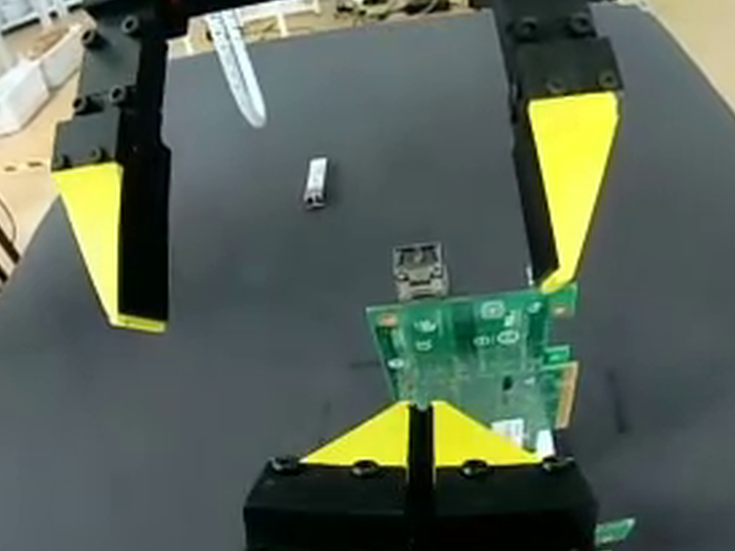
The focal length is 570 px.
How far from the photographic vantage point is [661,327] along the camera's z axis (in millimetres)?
302

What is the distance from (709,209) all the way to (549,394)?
25.4 cm

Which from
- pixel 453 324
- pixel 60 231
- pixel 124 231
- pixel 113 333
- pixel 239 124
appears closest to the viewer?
pixel 124 231

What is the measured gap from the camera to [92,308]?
0.419m

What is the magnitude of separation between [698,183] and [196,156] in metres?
0.453

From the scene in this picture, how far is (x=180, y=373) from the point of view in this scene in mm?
359

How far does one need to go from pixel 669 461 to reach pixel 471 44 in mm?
482

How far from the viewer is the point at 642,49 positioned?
1.671ft

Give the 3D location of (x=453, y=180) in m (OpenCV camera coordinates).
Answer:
(0.066, -0.073, 0.431)

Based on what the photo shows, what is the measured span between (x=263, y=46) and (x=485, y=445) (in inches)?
27.28

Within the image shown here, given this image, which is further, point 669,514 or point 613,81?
point 669,514

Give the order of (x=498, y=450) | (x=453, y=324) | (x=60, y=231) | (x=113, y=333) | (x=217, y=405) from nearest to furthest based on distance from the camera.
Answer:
1. (x=498, y=450)
2. (x=453, y=324)
3. (x=217, y=405)
4. (x=113, y=333)
5. (x=60, y=231)

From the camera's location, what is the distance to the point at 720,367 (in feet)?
0.893

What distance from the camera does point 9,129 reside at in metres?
2.584

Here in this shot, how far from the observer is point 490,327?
0.176m

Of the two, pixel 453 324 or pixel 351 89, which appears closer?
pixel 453 324

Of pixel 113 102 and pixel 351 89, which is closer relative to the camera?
pixel 113 102

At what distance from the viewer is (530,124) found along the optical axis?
10.3cm

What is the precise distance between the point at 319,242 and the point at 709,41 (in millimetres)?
2162

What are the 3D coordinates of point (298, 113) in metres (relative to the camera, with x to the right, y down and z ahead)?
(-0.072, -0.160, 0.548)

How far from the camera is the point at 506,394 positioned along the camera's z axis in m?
0.192

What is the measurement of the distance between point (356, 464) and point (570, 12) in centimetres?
10.0

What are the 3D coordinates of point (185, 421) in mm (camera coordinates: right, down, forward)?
(-114, 92, 333)
